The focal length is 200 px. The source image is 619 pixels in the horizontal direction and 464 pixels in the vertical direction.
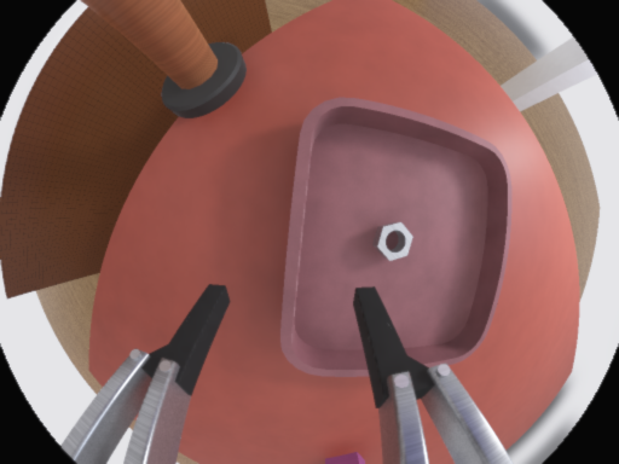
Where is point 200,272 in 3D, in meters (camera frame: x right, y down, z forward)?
(-0.096, 0.036, 0.160)

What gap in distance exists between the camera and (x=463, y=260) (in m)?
0.15

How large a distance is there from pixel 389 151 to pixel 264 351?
0.21 m

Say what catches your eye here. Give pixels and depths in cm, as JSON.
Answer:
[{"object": "nut", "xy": [401, 242], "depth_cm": 14.7}, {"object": "tray", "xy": [374, 190], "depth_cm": 15.2}]

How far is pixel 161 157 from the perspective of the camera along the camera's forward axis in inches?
6.08

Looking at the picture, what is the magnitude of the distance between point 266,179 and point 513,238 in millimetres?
279

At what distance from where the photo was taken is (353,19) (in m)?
0.14

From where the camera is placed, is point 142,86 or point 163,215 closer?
point 163,215

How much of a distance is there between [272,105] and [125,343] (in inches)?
13.50

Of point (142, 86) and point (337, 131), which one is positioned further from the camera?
point (142, 86)

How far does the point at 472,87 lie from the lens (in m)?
0.15

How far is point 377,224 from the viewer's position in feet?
0.50

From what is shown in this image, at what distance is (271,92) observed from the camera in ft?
0.49

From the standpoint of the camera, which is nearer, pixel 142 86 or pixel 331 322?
pixel 331 322

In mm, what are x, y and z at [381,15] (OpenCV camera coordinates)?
(92, -277, 142)

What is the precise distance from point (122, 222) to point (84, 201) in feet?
1.08

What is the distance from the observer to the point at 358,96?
0.15 meters

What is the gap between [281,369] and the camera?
0.16 m
